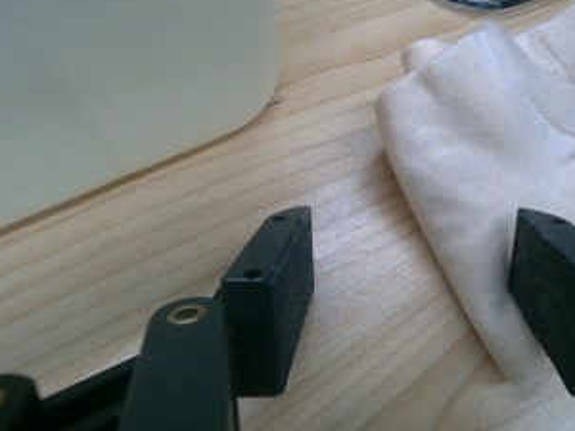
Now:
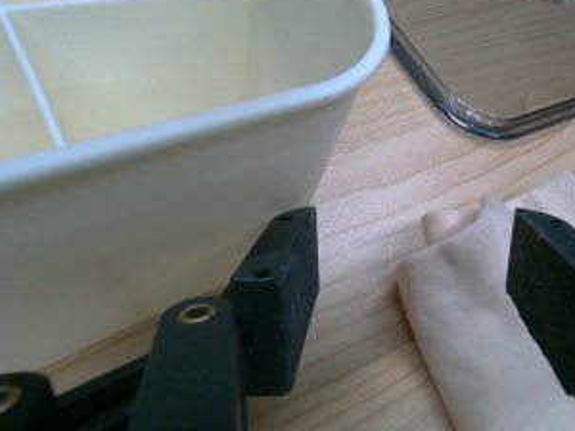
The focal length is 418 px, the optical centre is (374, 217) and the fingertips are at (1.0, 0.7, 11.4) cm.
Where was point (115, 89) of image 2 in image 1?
out of view
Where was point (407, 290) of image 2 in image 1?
[386, 127]
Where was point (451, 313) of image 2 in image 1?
[434, 147]
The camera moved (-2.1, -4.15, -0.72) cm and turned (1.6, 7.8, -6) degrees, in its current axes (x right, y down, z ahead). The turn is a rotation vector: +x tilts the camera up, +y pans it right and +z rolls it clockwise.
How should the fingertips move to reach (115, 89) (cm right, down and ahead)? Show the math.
Match in image 1: out of view, so can't triangulate
Depth by eye ≈ 11.4 cm
Right of the camera = (x - centre x) × depth / focal length = (115 - 374) × 11.4 / 418 = -7.1 cm
Down from the camera = (y - centre y) × depth / focal length = (89 - 217) × 11.4 / 418 = -3.5 cm
Offset = (right, down, depth) - fingertips = (-7.1, -3.5, 11.4) - (1.0, 0.7, 11.4) = (-8.1, -4.2, 0.0) cm
Between the fingers? no
